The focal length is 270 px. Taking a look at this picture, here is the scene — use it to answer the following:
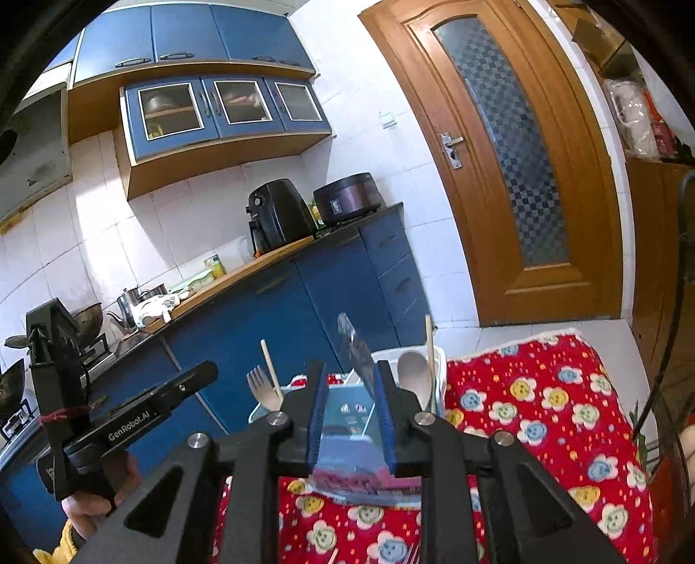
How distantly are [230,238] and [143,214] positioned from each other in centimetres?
45.8

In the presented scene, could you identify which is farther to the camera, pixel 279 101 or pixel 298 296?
pixel 279 101

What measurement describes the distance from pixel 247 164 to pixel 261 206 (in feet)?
1.569

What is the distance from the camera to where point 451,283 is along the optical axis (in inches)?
55.39

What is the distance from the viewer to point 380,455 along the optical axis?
18.5 cm

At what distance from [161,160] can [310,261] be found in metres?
0.695

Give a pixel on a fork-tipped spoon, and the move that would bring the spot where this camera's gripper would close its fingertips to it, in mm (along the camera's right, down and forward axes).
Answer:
(265,388), offset (-95, 62, 152)

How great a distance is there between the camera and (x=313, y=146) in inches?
56.74

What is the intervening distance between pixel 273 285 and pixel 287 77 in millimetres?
1243

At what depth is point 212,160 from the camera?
0.963 meters

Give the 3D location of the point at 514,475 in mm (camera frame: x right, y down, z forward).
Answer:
(45, 48, 50)

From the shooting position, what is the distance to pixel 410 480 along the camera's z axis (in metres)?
0.199

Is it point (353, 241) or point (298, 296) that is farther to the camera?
point (353, 241)

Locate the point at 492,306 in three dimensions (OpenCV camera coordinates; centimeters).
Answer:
(77.4, 2.7, 128.6)

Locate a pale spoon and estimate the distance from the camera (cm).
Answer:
[415,375], 20.9 cm

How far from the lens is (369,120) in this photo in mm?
1182

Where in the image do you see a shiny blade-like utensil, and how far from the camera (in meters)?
(356, 351), 0.230 meters

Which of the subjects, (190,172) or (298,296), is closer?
(298,296)

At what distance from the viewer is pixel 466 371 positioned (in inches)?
14.35

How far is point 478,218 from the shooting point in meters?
1.119
